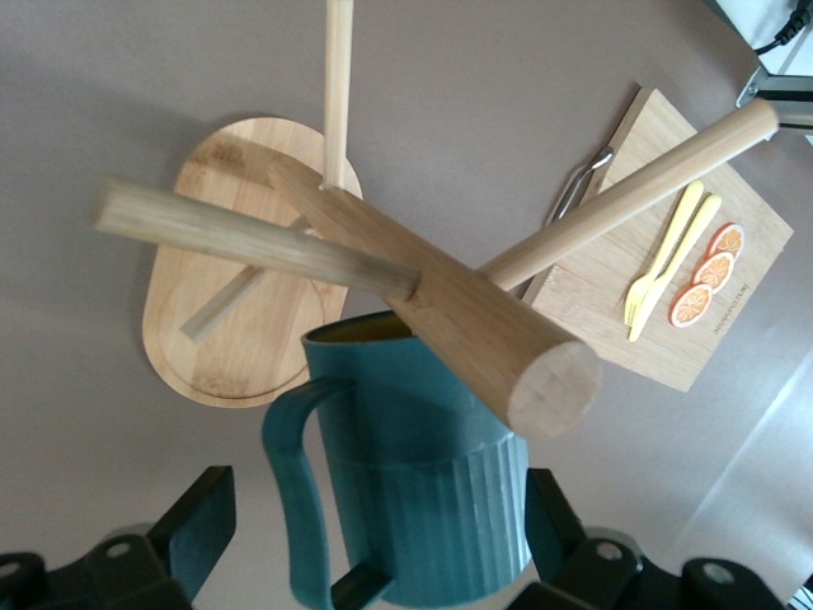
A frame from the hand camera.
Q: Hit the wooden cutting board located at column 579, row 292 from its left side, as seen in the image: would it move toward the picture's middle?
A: No.
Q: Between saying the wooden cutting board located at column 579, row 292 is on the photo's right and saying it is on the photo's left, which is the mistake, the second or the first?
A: The second.
